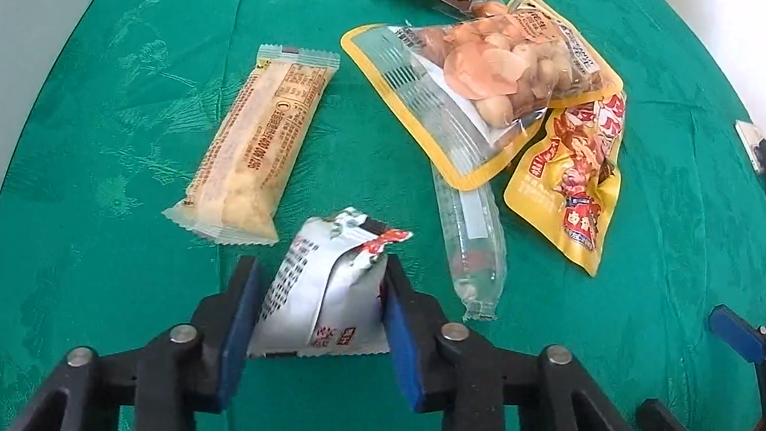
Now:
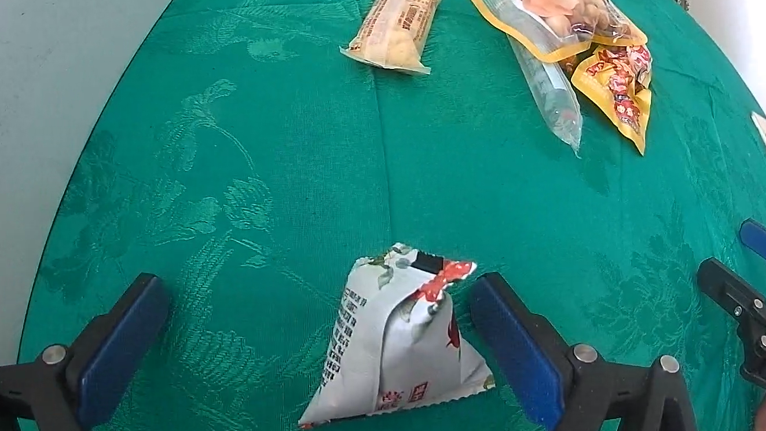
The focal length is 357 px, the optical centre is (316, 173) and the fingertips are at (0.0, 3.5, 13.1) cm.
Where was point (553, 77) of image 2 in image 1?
[471, 216]
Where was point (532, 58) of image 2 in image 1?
[445, 185]
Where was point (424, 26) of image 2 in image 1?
[291, 142]
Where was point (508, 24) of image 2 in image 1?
[418, 119]
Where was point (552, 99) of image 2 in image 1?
[462, 254]
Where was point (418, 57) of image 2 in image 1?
[269, 208]
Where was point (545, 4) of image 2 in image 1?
[478, 76]
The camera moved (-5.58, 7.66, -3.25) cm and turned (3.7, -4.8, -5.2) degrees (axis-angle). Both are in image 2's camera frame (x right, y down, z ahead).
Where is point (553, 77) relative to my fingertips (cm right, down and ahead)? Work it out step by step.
In image 1: (471, 216)
Lens distortion: too large to triangulate
Estimated depth ≈ 14.6 cm
Right of the camera ≈ 11.9 cm
Down from the camera ≈ -4.8 cm
From the fingertips = (right, down, depth) - fingertips = (11.9, -4.8, 14.6) - (0.0, 3.5, 13.1) = (11.9, -8.3, 1.5) cm
Between the fingers? no
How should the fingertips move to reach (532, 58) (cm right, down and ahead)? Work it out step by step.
In image 1: (445, 185)
Lens distortion: too large to triangulate
Estimated depth ≈ 15.8 cm
Right of the camera ≈ 11.6 cm
Down from the camera ≈ -6.2 cm
From the fingertips = (right, down, depth) - fingertips = (11.6, -6.2, 15.8) - (0.0, 3.5, 13.1) = (11.6, -9.7, 2.7) cm
Between the fingers? no
